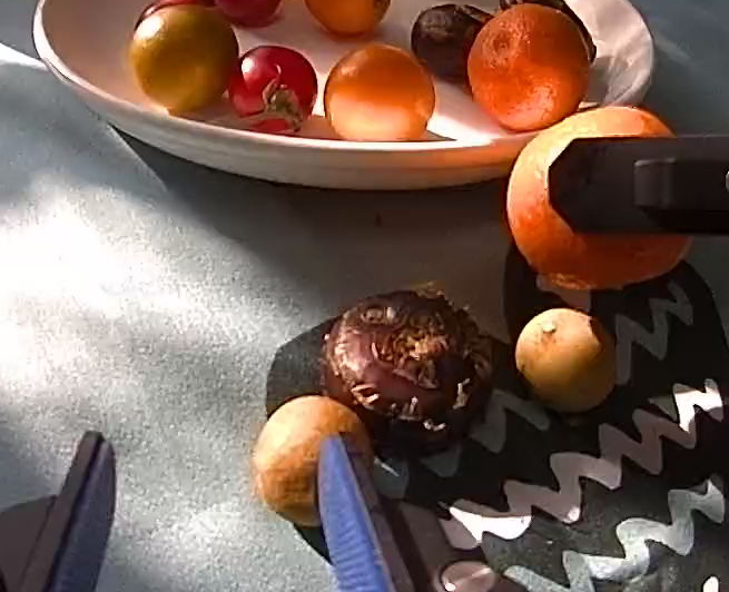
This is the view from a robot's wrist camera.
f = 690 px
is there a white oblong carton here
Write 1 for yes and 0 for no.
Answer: 0
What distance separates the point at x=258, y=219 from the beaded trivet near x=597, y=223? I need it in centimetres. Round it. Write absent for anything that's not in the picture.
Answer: absent
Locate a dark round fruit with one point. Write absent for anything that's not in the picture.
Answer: x=409, y=365
